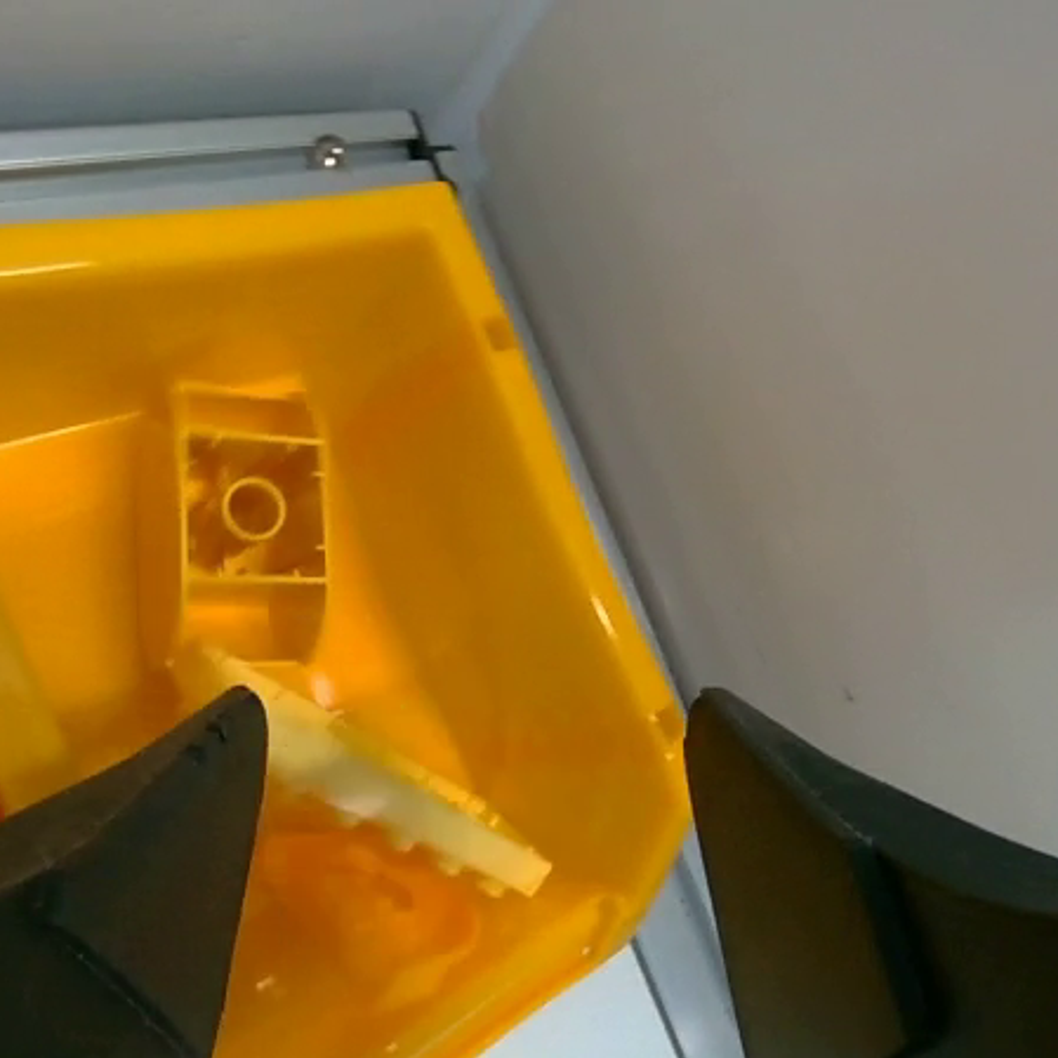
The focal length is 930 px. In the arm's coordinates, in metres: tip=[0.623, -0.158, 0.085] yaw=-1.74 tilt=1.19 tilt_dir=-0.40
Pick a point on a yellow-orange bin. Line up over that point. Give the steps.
Yellow-orange bin: at (1, 368)
Spot straight below the gripper: (417, 723)
Gap right in the image ~ -0.074 m
Gap up in the image ~ 0.063 m
Image right, in the arm's axes = (cos(yaw), sin(yaw)) = (cos(-1.74), sin(-1.74)) = (-0.168, -0.986)
Image up, in the arm's axes = (-sin(yaw), cos(yaw)) = (0.986, -0.168)
Move = gap right * image right + gap up * image up = -0.074 * (-0.168, -0.986) + 0.063 * (0.986, -0.168) = (0.075, 0.062) m
Target = tip + move = (0.623, -0.158) + (0.075, 0.062) = (0.698, -0.096) m
Distance to move = sqrt(0.075**2 + 0.062**2) = 0.097 m
Lined up before the move (within 0.02 m)? 0.097 >= 0.02, so no
